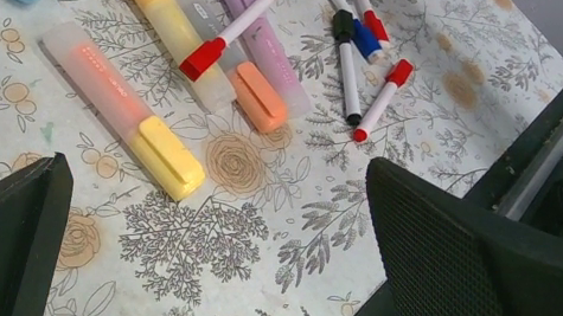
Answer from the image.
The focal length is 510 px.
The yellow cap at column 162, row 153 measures 0.8 inches across.
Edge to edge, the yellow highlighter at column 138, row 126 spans 0.8 inches.
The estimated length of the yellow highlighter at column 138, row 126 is 4.6 inches.
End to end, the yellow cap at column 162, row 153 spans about 1.7 inches.
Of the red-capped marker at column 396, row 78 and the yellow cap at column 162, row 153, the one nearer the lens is the yellow cap.
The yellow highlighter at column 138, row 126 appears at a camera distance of 10.6 inches.
